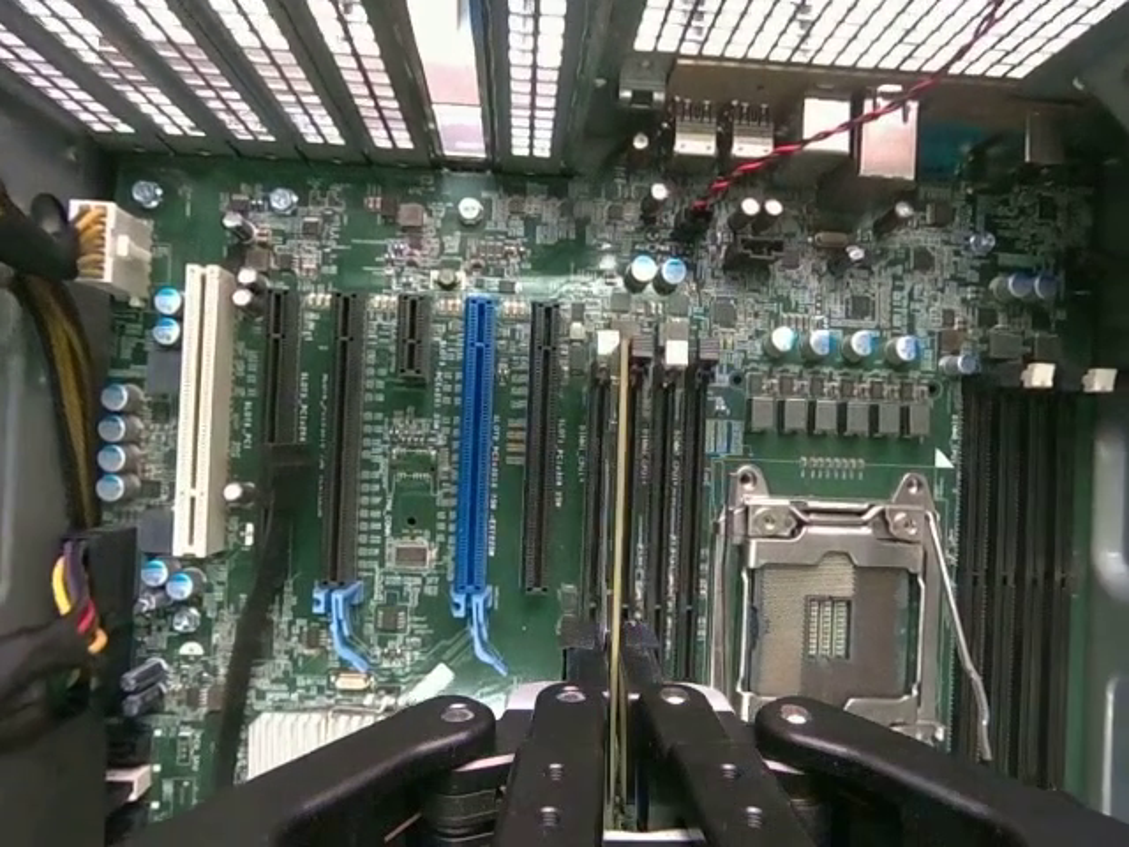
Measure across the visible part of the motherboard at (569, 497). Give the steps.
Physical size ≈ 27.4 cm
Edge pixels: (99, 487), (960, 507)
Apparent size = √((960 − 99)² + (507 − 487)²) = 861 px
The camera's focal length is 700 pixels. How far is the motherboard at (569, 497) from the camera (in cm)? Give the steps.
Depth = focal length × physical size ÷ apparent size = 700 × 27.4 ÷ 861 = 22.3 cm
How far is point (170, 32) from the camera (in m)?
0.15
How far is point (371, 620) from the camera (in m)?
0.22
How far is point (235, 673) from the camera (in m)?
0.21
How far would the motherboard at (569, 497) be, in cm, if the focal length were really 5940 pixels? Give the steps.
Depth = focal length × physical size ÷ apparent size = 5940 × 27.4 ÷ 861 = 189.0 cm
